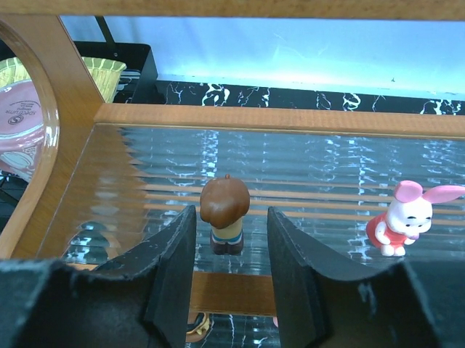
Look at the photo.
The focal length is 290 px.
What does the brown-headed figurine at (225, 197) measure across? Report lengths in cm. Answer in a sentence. The width of the brown-headed figurine at (225, 197) is 2.1 centimeters.
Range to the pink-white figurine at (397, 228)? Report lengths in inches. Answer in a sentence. From the lens, the pink-white figurine at (397, 228) is about 5.5 inches away.
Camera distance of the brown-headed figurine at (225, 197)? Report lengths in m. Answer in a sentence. Relative to the camera, the brown-headed figurine at (225, 197) sits at a depth of 0.125 meters.
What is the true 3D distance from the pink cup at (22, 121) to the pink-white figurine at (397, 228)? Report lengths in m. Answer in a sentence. Going straight from the pink cup at (22, 121) to the pink-white figurine at (397, 228) covers 0.289 meters.
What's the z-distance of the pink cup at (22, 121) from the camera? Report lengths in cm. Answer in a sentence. From the viewpoint of this photo, the pink cup at (22, 121) is 23.9 centimeters away.
